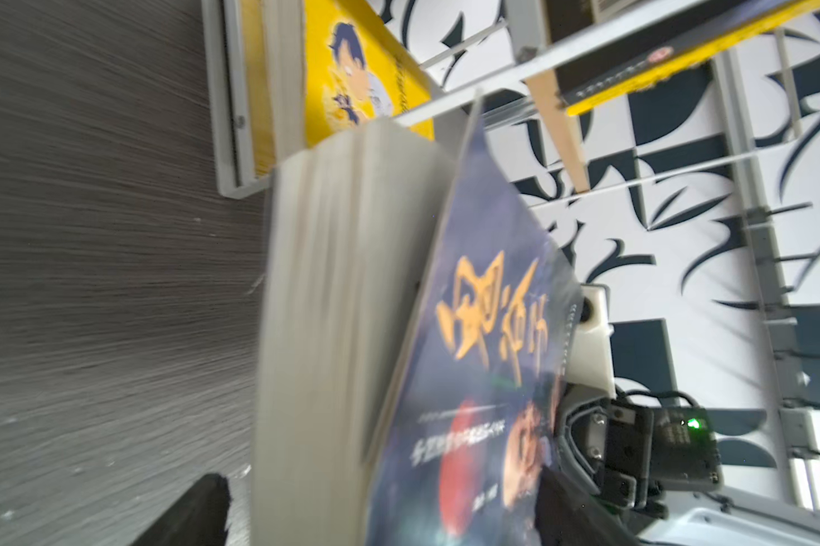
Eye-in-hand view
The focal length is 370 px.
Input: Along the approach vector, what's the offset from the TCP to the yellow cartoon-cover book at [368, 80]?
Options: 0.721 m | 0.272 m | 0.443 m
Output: 0.272 m
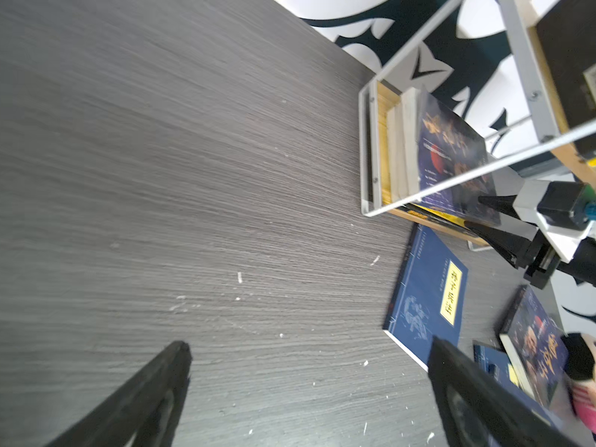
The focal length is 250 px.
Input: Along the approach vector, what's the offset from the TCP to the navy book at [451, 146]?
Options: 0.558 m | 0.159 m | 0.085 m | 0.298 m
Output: 0.298 m
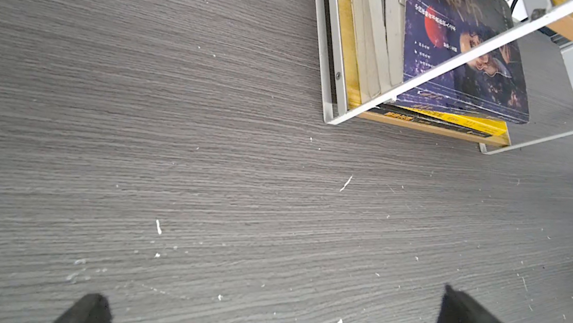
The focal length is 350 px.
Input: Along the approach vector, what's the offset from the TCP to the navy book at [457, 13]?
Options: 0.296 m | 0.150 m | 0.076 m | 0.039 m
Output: 0.296 m
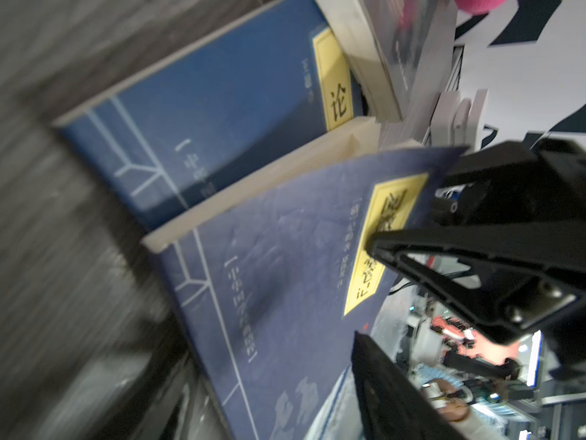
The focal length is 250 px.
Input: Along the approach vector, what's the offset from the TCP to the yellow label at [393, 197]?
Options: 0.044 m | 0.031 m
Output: 0.044 m
